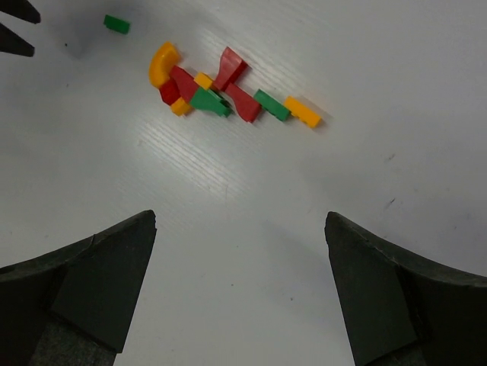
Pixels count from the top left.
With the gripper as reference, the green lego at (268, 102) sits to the right.
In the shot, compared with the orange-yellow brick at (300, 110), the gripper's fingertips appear lower.
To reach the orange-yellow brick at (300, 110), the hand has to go right.
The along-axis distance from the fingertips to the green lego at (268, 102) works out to 12.4 cm.
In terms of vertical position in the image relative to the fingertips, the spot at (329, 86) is further up.
